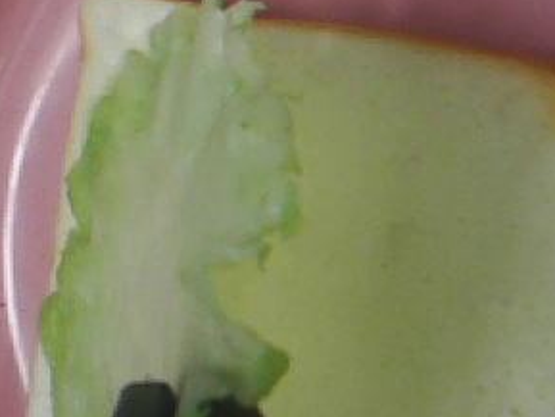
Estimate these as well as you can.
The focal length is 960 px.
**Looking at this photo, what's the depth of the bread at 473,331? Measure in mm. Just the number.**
169

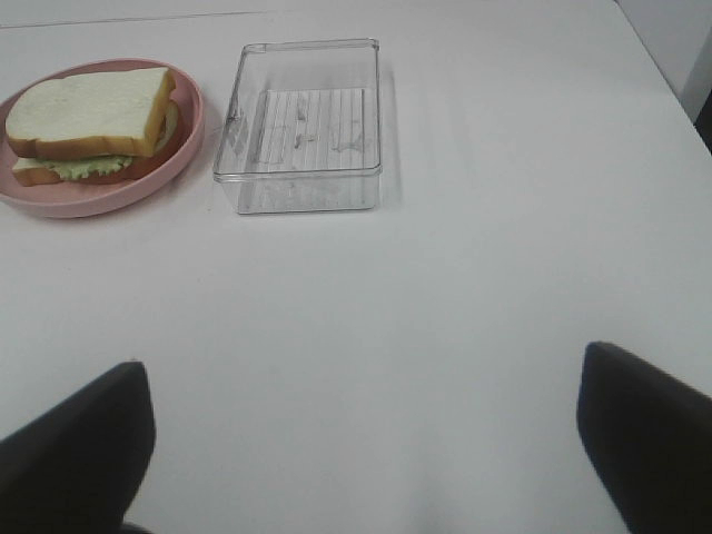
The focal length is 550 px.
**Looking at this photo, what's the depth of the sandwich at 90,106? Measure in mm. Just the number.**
497

